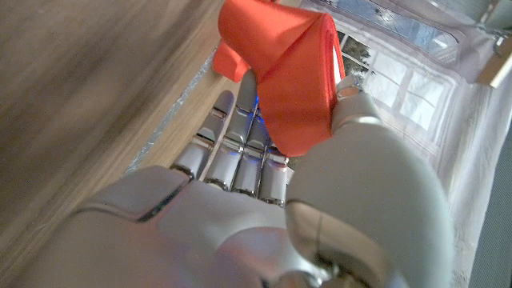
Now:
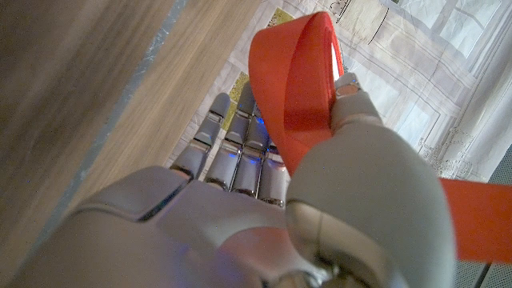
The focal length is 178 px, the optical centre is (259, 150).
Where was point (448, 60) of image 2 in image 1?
[411, 132]
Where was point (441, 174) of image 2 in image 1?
hidden
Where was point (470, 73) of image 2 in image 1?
[432, 142]
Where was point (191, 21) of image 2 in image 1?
[177, 126]
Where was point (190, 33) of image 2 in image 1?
[175, 134]
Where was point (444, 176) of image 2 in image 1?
hidden
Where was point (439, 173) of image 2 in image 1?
hidden
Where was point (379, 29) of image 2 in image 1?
hidden
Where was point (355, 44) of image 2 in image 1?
hidden
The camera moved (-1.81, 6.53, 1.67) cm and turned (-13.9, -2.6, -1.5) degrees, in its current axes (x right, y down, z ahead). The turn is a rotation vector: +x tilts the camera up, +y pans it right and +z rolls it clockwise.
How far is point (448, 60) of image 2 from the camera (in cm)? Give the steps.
Match in image 1: (411, 132)
Lens distortion: small, but non-square pixels can throw off triangulation
Depth ~ 52.0 cm
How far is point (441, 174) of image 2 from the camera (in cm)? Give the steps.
Match in image 1: hidden, so can't triangulate
Depth ~ 51.7 cm
